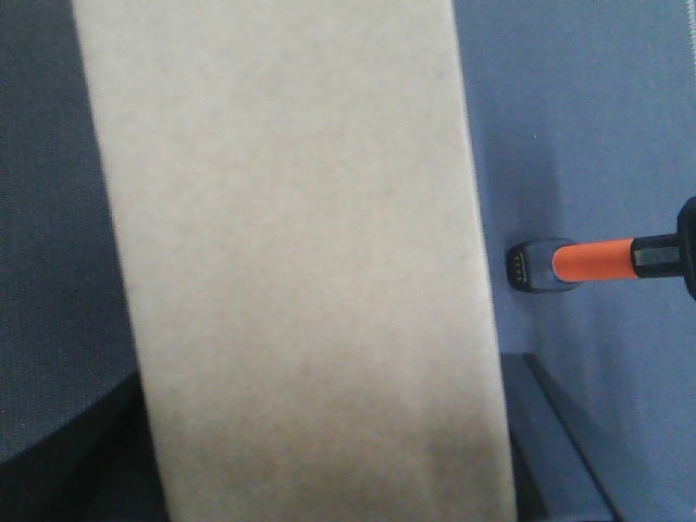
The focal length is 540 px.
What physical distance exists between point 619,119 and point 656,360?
23.6cm

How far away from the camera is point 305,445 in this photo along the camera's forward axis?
0.232 ft

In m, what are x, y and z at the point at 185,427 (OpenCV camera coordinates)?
(-0.020, 0.025, 0.071)

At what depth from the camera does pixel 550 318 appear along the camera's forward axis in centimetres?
47.3

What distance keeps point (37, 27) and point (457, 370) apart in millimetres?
294

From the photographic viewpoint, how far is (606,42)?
0.498 metres

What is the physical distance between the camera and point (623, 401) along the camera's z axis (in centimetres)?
50.4

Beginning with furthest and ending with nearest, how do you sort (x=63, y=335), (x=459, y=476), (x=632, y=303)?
(x=632, y=303), (x=63, y=335), (x=459, y=476)

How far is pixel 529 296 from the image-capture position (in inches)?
18.22

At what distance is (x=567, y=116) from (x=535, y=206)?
0.320ft

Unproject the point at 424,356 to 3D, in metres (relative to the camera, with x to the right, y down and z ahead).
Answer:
(0.011, 0.015, 0.071)

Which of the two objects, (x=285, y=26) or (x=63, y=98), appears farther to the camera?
(x=63, y=98)

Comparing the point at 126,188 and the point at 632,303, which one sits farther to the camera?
the point at 632,303

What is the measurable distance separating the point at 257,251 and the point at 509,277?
40.2cm

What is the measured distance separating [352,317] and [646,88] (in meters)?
0.569

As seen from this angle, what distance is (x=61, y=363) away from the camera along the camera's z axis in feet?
0.885

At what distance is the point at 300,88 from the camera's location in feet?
0.233

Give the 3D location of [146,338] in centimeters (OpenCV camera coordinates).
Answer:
(-2.5, 1.3, 7.2)

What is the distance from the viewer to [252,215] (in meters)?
0.071

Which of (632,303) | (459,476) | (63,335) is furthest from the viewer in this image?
(632,303)

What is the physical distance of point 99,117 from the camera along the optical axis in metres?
0.072

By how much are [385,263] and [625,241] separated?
0.345 metres
